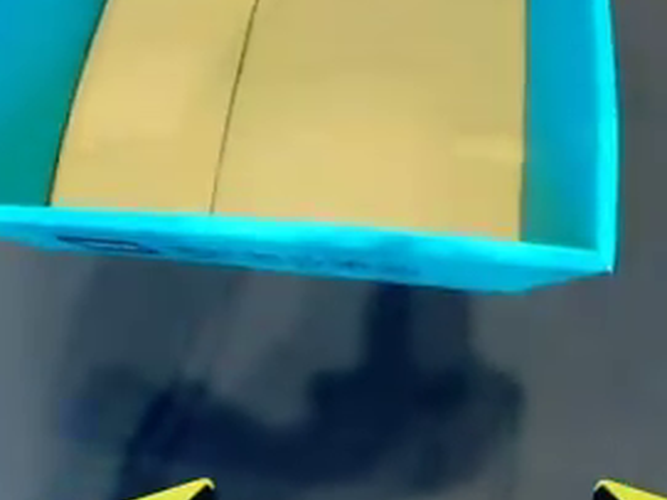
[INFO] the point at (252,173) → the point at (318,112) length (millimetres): 63
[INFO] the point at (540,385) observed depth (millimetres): 325
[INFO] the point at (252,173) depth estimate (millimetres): 359
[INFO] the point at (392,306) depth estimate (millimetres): 341
